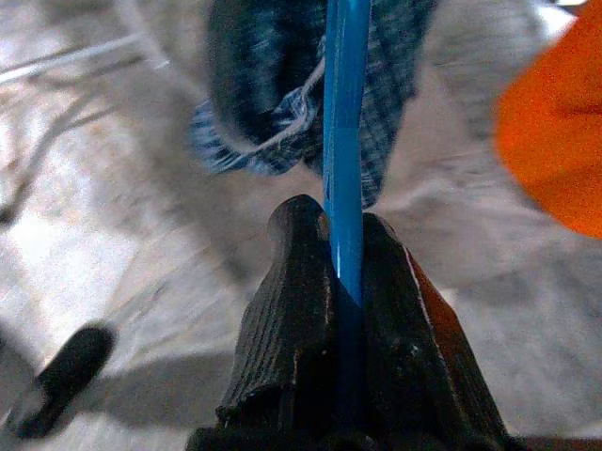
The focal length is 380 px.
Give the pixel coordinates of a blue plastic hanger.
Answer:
(343, 141)

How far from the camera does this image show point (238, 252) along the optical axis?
0.724 meters

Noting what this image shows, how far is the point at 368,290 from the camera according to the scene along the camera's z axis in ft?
0.216

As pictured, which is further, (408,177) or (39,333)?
(408,177)

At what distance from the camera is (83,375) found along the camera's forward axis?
59.9cm

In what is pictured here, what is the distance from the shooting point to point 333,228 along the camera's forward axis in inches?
2.87

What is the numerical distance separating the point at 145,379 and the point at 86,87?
65.0cm

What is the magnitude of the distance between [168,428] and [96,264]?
31.2cm

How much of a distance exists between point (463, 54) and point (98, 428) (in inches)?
47.34

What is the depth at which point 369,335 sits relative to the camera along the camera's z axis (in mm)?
62

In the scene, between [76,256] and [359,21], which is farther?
[76,256]

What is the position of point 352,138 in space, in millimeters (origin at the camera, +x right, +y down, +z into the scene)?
(12, -19, 86)

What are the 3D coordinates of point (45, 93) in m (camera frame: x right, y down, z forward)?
(-0.562, -0.282, 0.839)

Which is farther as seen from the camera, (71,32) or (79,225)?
(71,32)

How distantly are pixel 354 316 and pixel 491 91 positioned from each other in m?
1.135

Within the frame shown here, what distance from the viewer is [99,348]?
0.608m

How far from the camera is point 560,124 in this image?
711 mm

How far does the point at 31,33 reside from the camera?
91.0cm
